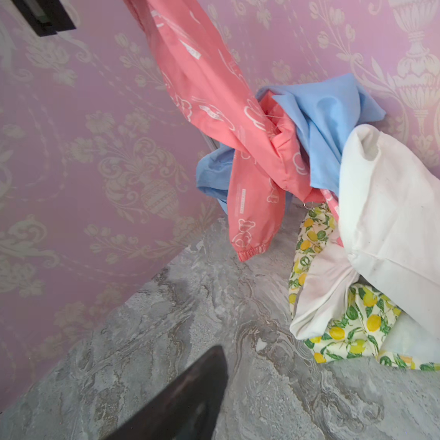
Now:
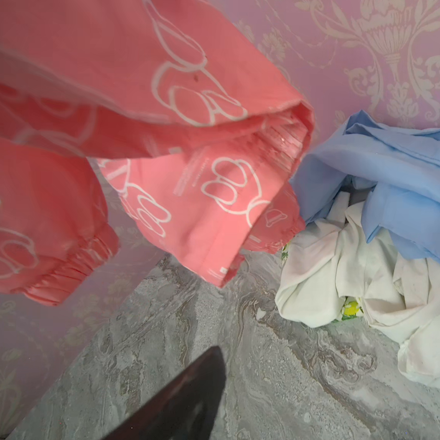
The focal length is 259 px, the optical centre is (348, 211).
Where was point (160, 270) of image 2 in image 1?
[156, 284]
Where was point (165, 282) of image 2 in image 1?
[159, 299]
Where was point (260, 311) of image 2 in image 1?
[261, 342]
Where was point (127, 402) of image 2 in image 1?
[102, 430]
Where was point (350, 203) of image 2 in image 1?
hidden
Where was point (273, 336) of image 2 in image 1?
[273, 371]
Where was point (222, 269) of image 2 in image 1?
moved
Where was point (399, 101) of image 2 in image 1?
[420, 151]
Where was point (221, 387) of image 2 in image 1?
on the gripper
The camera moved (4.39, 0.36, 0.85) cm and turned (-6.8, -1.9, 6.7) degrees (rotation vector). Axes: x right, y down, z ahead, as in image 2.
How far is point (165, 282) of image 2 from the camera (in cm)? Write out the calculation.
Match in image 1: (159, 299)
Lens distortion: small, but non-square pixels can throw off triangulation
Depth by eye ≈ 58.8 cm
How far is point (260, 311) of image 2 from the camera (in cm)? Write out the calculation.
Match in image 1: (261, 342)
Lens distortion: small, but non-square pixels can throw off triangulation
Depth by eye ≈ 45.9 cm
